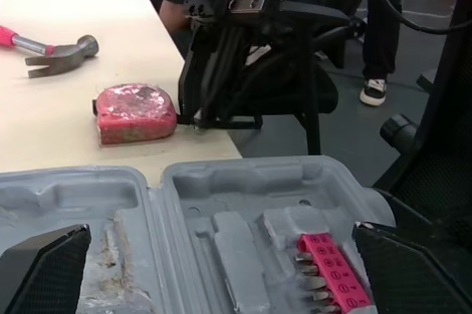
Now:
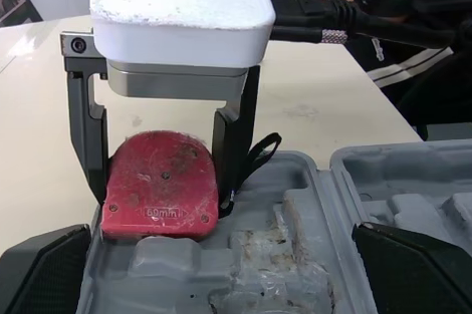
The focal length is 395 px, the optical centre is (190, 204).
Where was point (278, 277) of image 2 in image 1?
[106, 304]
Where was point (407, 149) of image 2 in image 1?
[229, 167]
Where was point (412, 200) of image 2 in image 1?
[230, 218]
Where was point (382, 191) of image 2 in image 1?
[209, 204]
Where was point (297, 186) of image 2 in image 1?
[128, 204]
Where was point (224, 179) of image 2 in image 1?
moved
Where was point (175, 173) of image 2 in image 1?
moved
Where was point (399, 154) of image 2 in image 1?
[222, 172]
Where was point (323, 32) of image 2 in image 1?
moved
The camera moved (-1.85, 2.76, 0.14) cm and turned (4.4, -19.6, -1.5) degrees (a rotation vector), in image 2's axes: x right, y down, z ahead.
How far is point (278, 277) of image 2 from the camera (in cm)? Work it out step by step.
Match in image 1: (106, 304)
Lens distortion: small
Corrected for the turn = (106, 304) rotated by (-4.4, 19.6, 1.5) degrees = (239, 335)
Disparity in y = 335 - 277 = 58 px
Pixels from centre = 335 - 204 = 131 px
Depth = (focal length * move down - pixels from centre * move ahead) / disparity = (395 * 2.76 - 131 * 0.14) / 58 = (1090.2 - 18.34) / 58 = 1071.86 / 58 = 18.5 cm
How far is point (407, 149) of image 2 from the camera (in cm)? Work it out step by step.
Match in image 1: (229, 167)
Lens distortion: small
Corrected for the turn = (229, 167) rotated by (-4.4, 19.6, 1.5) degrees = (376, 199)
Disparity in y = 199 - 149 = 50 px
Pixels from centre = 199 - 204 = -5 px
Depth = (focal length * move down - pixels from centre * move ahead) / disparity = (395 * 2.76 - (-5) * 0.14) / 50 = (1090.2 - (-0.7)) / 50 = 1090.9 / 50 = 21.8 cm
